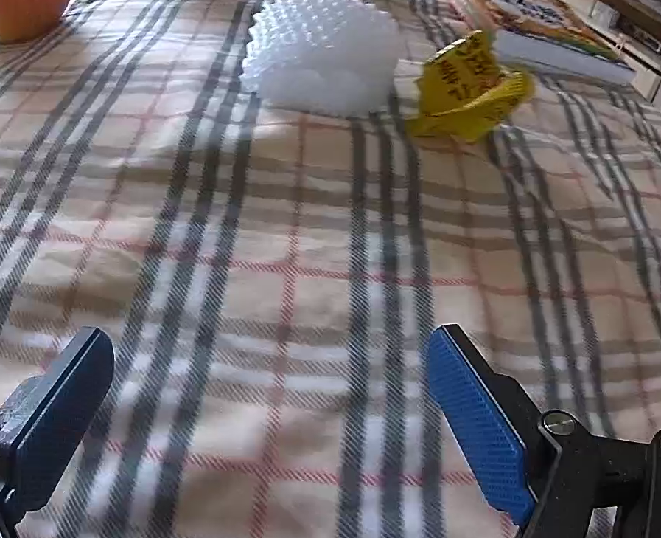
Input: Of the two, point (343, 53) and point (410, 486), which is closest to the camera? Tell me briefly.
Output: The closer one is point (410, 486).
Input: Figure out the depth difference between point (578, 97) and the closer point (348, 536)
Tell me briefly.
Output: Close to 16.5 centimeters.
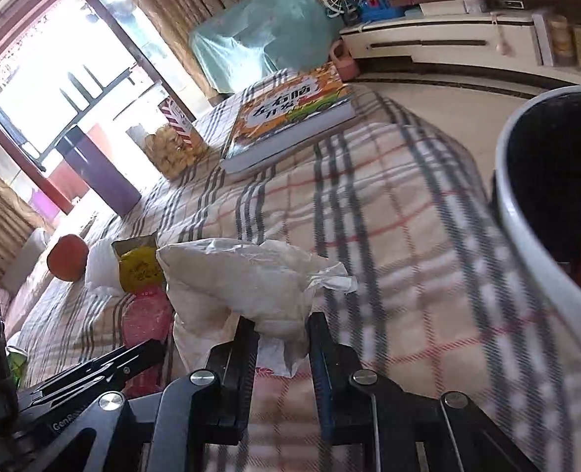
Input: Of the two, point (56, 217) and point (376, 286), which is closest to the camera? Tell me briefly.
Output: The closer one is point (376, 286).
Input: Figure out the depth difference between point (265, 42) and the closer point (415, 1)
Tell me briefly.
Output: Close to 49.6 centimeters.
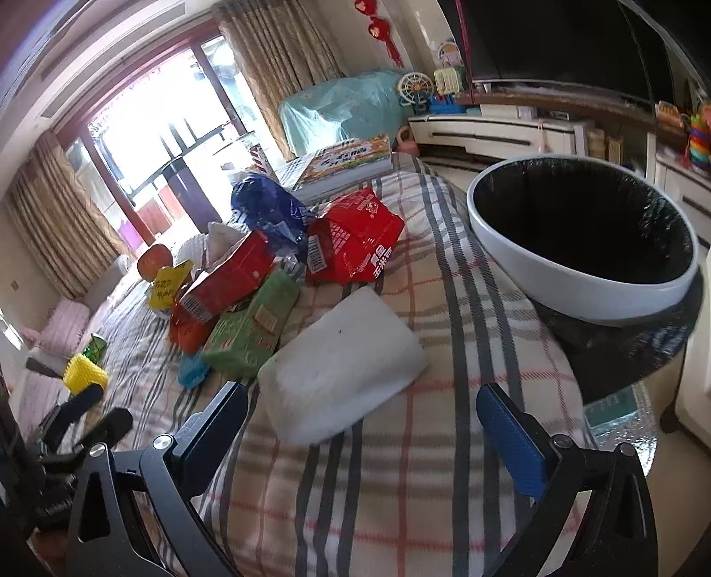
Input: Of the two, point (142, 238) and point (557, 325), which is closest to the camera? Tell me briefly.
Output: The closer one is point (557, 325).
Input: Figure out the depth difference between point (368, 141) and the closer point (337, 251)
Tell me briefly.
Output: Close to 26.7 centimeters.
